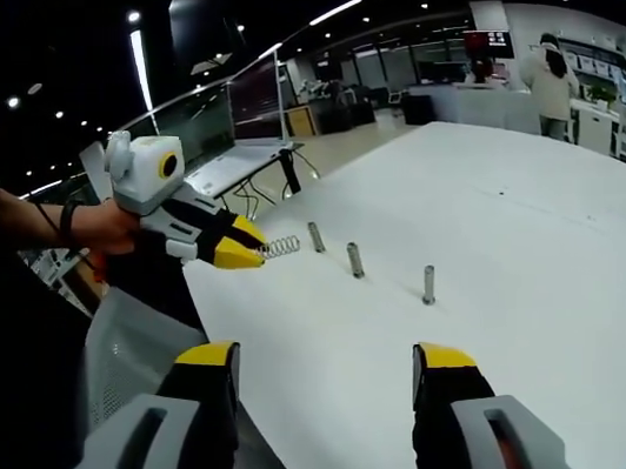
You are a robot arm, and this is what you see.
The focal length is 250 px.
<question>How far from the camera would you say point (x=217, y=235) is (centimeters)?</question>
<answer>23.0 centimeters</answer>
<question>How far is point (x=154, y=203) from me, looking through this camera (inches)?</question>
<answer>8.3 inches</answer>
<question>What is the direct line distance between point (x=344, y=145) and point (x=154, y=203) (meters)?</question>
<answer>4.066 meters</answer>
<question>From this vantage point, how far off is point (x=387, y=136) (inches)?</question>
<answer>145.3 inches</answer>
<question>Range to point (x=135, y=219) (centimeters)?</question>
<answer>21.0 centimeters</answer>
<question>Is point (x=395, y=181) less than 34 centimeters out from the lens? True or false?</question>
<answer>False</answer>
